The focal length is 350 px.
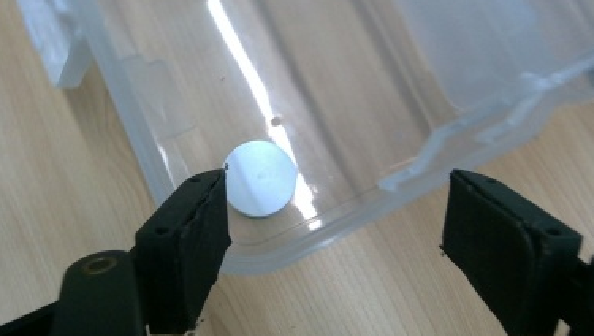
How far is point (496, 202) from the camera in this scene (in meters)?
0.079

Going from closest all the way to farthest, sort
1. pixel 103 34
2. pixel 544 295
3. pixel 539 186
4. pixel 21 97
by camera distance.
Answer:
pixel 544 295, pixel 103 34, pixel 21 97, pixel 539 186

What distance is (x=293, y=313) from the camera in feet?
0.731

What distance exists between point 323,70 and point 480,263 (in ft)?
0.658

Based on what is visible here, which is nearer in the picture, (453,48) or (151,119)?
(151,119)

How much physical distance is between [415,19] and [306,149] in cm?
14.4

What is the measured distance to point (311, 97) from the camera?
0.826 ft

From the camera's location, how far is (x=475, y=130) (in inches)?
10.43

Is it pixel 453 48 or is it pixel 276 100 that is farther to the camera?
pixel 453 48

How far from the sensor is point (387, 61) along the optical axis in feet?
0.872

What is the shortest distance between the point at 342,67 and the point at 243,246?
0.149 m

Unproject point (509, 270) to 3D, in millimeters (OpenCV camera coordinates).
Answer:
(46, 22, 73)

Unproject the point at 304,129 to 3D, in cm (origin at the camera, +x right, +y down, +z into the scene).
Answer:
(0.6, -2.8, 24.7)

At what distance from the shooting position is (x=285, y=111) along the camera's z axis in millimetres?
247

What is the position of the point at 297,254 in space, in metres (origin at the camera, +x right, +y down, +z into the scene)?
(0.000, 0.058, 0.230)

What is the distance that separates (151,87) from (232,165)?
0.078 meters

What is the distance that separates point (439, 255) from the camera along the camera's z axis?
0.242 metres

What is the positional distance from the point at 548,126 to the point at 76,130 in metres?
0.353

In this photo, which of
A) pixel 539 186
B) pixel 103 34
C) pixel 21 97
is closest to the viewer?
pixel 103 34

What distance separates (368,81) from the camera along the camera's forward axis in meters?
0.261

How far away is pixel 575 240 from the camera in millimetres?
64

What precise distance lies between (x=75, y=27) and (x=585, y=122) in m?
0.362

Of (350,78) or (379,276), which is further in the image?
(350,78)
